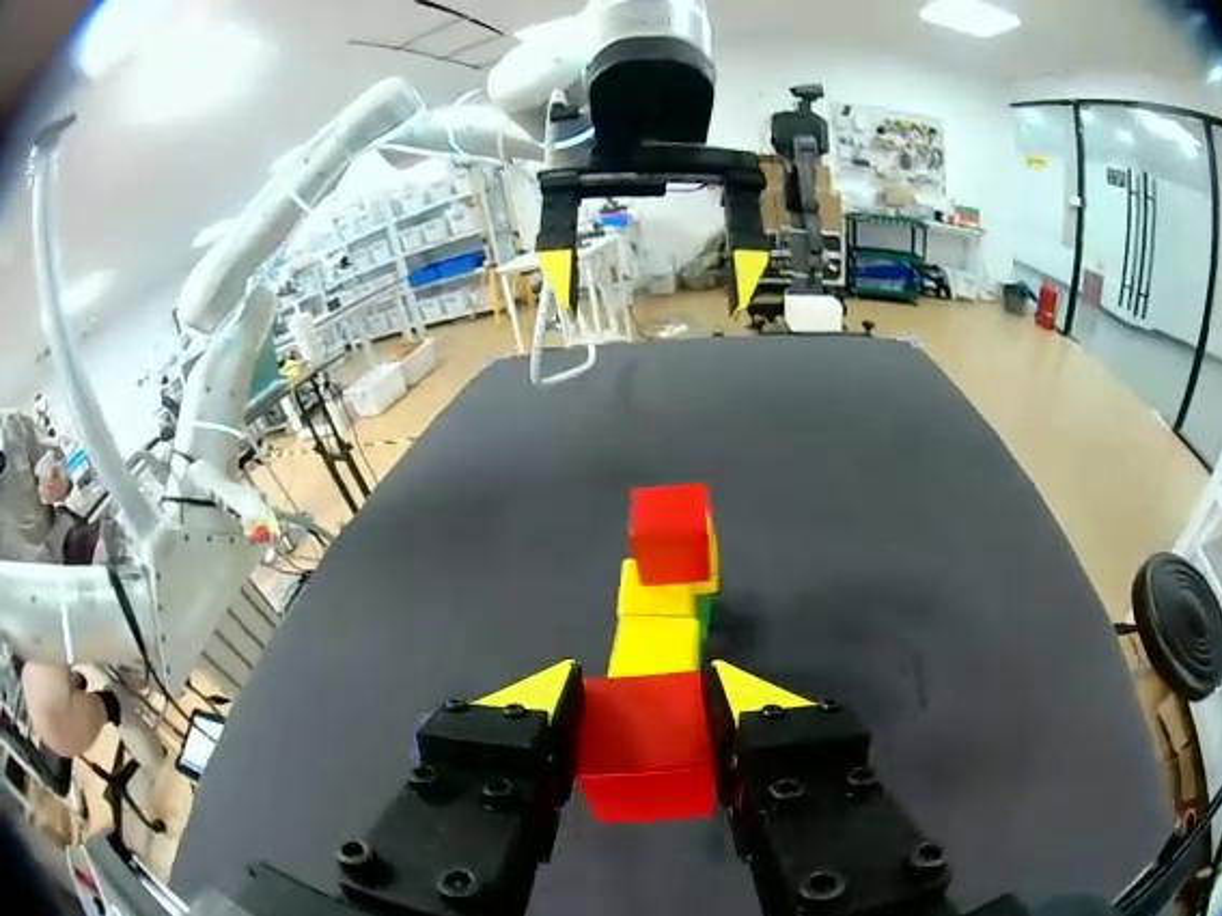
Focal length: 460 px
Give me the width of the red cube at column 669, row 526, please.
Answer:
1.2 in
